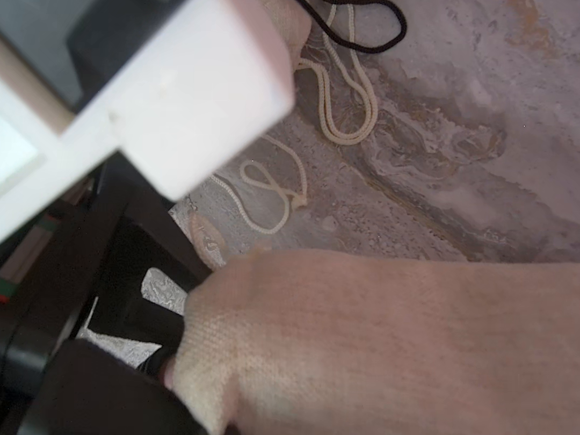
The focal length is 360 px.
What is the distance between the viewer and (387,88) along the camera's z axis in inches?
10.61

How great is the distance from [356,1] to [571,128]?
147mm

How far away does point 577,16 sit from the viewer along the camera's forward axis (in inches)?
10.07

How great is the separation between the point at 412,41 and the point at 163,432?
26.6cm

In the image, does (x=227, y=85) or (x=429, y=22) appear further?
(x=429, y=22)

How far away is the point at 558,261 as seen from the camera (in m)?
0.247

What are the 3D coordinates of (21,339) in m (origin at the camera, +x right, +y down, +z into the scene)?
(-0.059, 0.025, 0.067)

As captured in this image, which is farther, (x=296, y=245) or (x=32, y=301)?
(x=296, y=245)

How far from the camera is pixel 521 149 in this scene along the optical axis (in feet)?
0.834

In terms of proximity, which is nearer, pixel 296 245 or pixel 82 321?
pixel 82 321

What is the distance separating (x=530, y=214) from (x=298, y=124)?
14.9 centimetres

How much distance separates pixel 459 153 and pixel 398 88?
56 millimetres

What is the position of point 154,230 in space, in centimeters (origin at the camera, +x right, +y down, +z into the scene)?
(-4.7, 0.4, 11.7)

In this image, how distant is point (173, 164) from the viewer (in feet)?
0.190

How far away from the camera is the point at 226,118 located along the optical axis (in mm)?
55

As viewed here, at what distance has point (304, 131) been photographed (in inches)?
10.84

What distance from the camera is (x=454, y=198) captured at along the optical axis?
0.258 metres
